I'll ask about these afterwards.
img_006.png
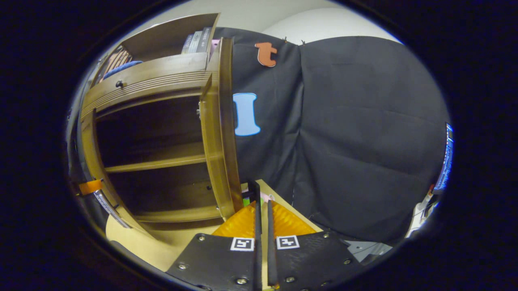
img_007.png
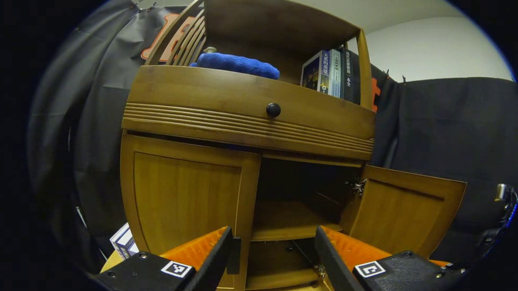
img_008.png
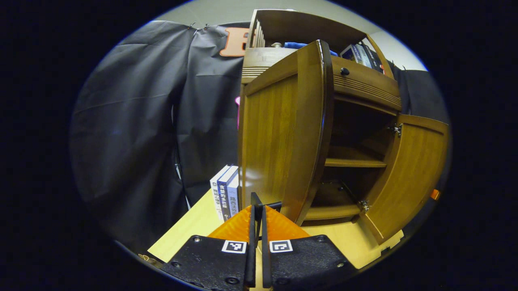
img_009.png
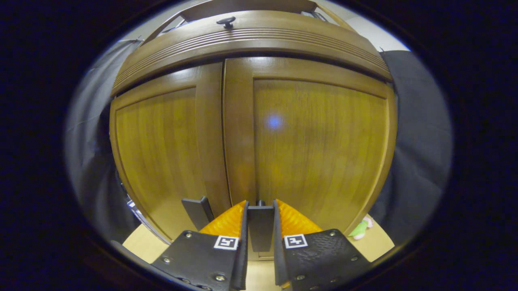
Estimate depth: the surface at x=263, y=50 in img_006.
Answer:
703 mm
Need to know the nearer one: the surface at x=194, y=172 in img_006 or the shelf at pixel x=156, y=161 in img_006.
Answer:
the shelf at pixel x=156, y=161 in img_006
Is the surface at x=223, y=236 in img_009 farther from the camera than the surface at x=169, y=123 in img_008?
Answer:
no
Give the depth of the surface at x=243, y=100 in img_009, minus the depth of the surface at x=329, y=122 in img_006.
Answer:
-619 mm
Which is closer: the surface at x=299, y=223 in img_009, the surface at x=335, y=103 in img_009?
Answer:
the surface at x=299, y=223 in img_009
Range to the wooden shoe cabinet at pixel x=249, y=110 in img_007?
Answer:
276 mm
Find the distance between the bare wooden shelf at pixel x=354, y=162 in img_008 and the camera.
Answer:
331 mm
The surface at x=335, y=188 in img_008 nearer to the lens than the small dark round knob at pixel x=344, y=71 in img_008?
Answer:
no
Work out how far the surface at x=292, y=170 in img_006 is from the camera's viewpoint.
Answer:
1120 mm
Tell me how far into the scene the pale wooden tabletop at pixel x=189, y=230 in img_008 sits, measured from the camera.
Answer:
369 mm
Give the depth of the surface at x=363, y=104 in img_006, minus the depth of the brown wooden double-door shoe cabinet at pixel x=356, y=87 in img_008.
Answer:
262 mm
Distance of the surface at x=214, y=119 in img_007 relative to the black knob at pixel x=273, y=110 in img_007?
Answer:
99 mm
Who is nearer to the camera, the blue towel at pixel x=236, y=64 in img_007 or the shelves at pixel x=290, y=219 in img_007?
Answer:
the blue towel
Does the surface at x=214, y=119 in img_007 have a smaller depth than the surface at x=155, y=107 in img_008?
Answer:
yes
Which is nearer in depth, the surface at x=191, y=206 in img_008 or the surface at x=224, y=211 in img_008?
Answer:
the surface at x=224, y=211 in img_008
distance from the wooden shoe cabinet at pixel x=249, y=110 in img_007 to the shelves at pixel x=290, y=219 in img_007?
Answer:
346 mm
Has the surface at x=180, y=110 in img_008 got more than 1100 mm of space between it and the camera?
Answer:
no
